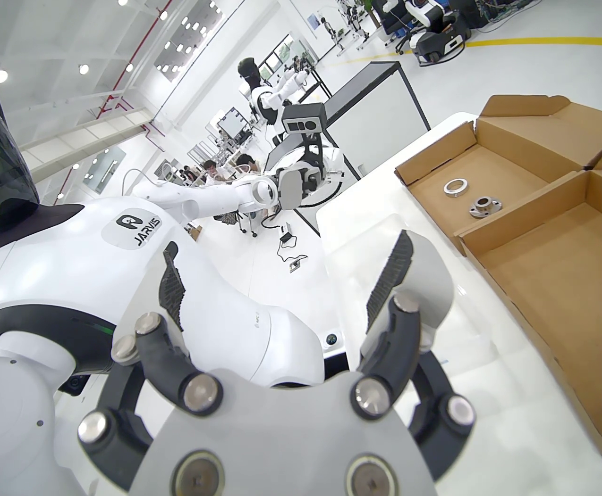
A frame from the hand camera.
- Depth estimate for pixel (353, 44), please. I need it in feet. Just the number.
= 13.6
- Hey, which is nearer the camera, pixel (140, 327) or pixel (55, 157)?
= pixel (140, 327)
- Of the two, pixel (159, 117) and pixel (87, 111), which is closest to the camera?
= pixel (87, 111)
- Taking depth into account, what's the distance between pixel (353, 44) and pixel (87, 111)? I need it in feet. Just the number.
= 18.5
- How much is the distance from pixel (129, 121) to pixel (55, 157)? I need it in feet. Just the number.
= 6.4
